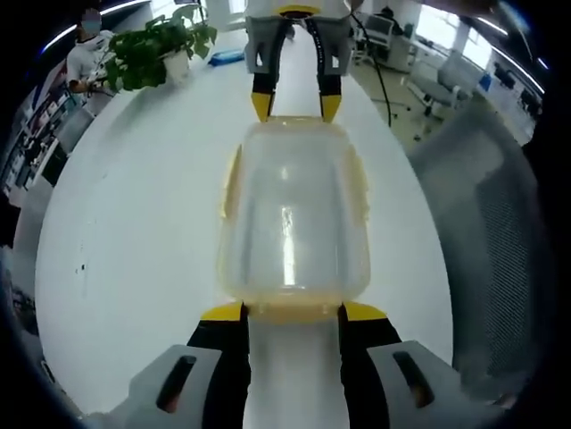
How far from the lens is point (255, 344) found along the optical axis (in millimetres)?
153

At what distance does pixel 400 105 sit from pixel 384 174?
7.058ft

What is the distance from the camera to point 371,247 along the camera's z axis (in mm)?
200

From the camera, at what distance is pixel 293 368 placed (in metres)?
0.142

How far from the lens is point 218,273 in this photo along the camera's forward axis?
7.29 inches

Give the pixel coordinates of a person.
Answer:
(84, 63)

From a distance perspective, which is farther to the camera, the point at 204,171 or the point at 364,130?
the point at 364,130

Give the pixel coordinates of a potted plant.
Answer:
[160,55]

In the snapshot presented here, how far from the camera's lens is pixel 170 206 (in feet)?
0.733

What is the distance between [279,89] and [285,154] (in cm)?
24.1

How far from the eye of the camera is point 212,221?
0.214 m

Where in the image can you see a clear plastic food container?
(293, 214)

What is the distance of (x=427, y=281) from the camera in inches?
7.02

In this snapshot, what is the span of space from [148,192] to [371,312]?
0.318 m

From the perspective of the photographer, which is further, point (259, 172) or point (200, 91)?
point (200, 91)

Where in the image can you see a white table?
[144,222]

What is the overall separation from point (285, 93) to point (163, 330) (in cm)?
45.3

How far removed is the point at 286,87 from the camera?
1.161ft

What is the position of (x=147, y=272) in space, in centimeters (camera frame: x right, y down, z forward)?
(-18.4, 7.5, 18.2)

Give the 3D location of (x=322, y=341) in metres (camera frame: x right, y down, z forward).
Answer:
(0.031, 0.127, 0.155)

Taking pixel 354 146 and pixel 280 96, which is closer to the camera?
pixel 354 146
